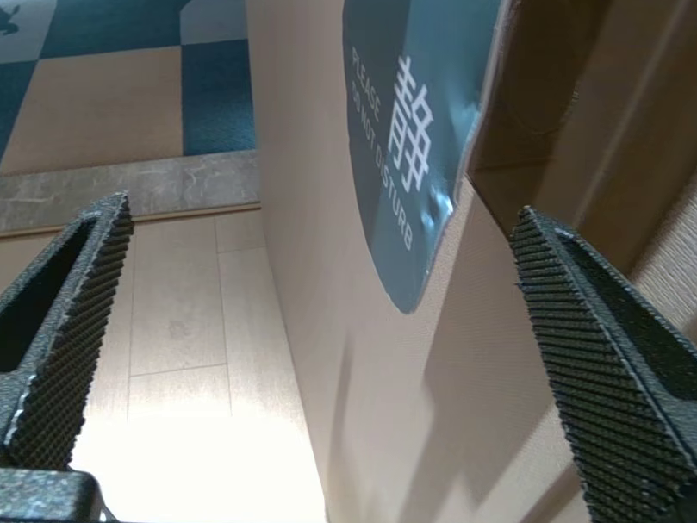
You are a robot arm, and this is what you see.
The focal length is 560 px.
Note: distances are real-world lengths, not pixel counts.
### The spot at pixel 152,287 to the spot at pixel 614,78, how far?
1.195 metres

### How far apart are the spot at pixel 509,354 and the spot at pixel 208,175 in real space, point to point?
1.328 metres

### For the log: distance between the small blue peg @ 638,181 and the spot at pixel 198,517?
I don't see any small blue peg in this image.

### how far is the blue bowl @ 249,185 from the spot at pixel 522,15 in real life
There isn't a blue bowl in this view.

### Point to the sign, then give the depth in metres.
407,108, 0.123 metres

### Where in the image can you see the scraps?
The camera can't see the scraps from here.

